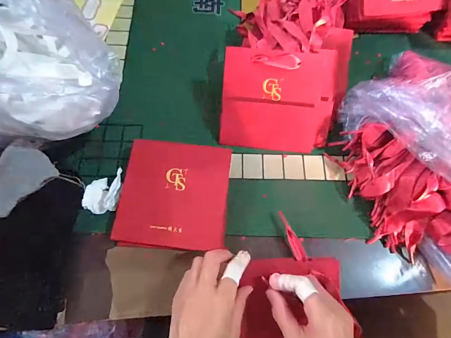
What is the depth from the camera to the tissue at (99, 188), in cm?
39.0
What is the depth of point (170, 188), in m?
0.376
